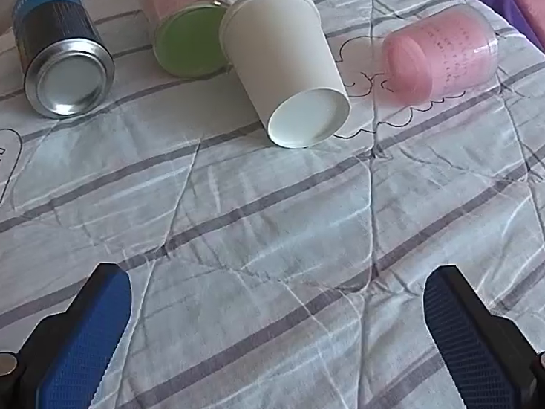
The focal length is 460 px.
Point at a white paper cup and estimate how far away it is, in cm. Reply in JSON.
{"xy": [284, 65], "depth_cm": 26.5}
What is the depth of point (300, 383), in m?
0.181
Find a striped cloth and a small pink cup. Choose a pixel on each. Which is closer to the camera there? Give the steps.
Striped cloth: pixel (253, 253), depth ≈ 23.0 cm
Small pink cup: pixel (440, 52), depth ≈ 28.7 cm
Comparison: 23.0 < 28.7
Closer: striped cloth
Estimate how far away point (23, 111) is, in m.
0.301
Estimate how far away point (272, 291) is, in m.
0.215
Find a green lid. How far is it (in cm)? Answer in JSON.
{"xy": [192, 44], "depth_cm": 31.6}
